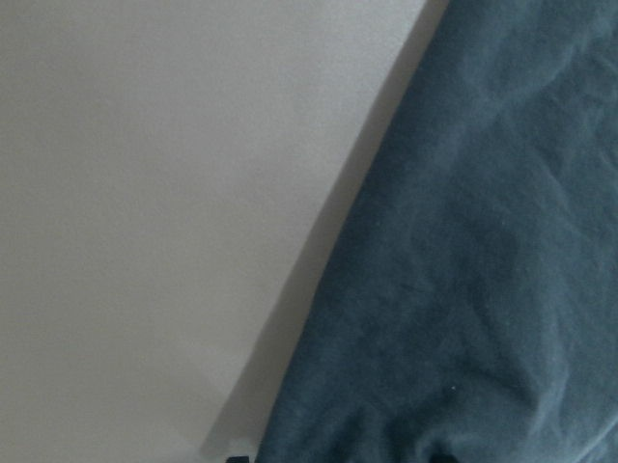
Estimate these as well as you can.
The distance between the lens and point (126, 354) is 139 mm.
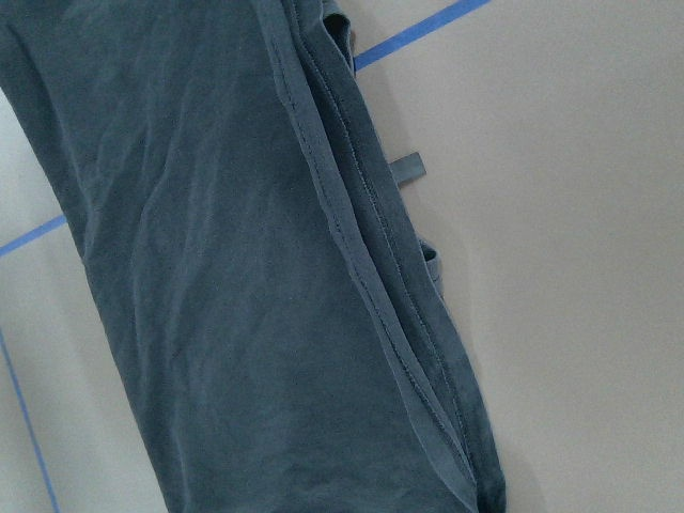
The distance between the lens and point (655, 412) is 301 mm.
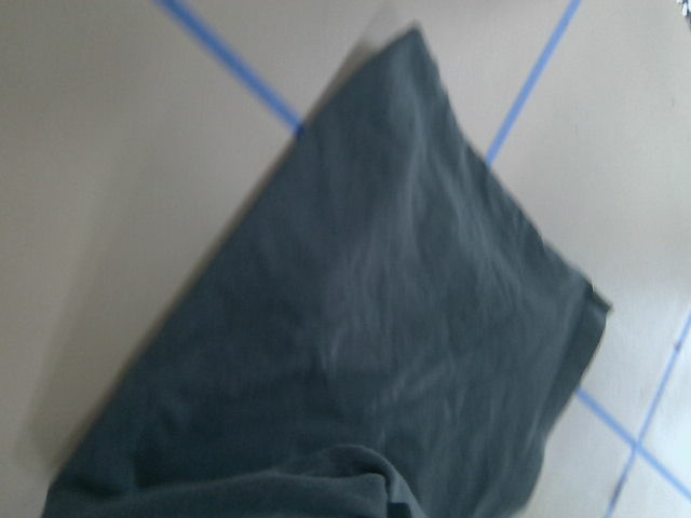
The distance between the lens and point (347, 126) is 327 mm.
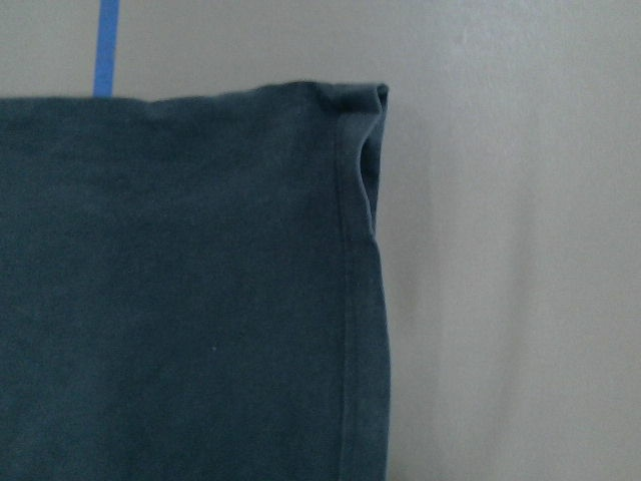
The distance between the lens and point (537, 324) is 215 mm.
